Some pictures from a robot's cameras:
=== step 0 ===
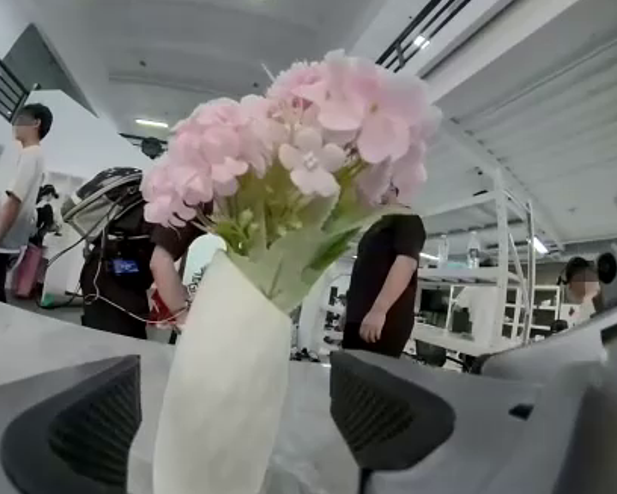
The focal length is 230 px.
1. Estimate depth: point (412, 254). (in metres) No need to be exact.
1.1 m
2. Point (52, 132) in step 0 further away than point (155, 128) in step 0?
no
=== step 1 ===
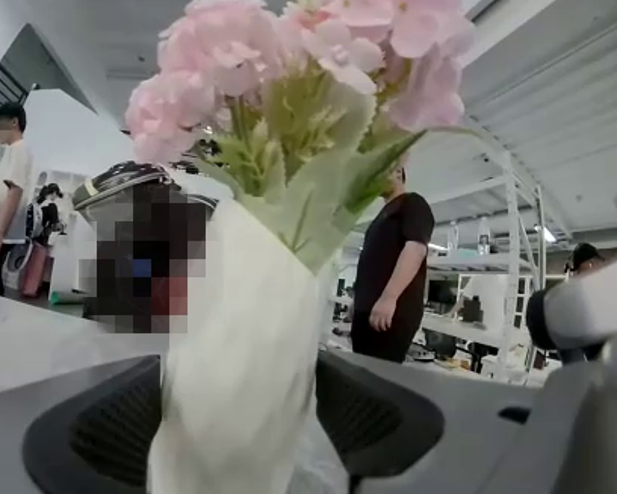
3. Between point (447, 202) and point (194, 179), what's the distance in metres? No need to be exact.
4.4 m
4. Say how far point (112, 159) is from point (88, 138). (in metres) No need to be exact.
0.6 m
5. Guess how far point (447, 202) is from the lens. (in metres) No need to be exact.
1.6 m
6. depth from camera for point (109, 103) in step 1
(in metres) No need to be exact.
4.5 m
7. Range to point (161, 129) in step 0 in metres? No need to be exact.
6.3 m
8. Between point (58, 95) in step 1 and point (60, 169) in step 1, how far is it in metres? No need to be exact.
1.6 m
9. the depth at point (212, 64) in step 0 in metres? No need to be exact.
4.5 m
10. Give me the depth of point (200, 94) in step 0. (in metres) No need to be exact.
5.4 m
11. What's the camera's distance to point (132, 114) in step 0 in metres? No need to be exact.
5.5 m
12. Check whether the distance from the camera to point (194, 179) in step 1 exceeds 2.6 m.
yes
